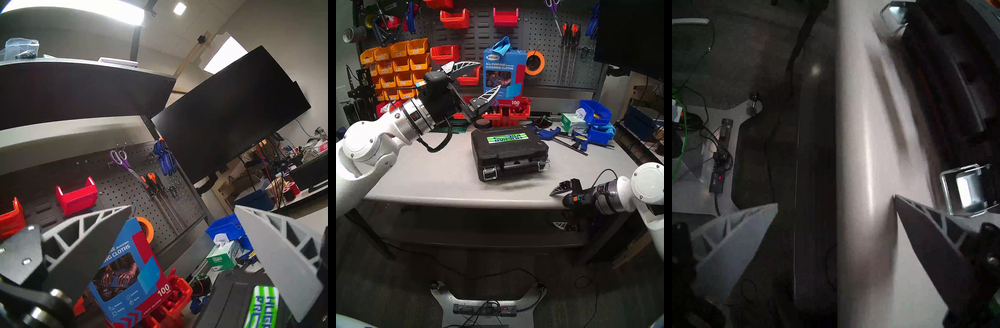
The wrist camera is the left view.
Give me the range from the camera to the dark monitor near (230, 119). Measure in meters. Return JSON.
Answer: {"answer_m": 0.662}
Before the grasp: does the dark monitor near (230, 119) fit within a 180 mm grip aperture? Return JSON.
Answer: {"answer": false}
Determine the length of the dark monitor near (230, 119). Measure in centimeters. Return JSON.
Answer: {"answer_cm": 60.3}
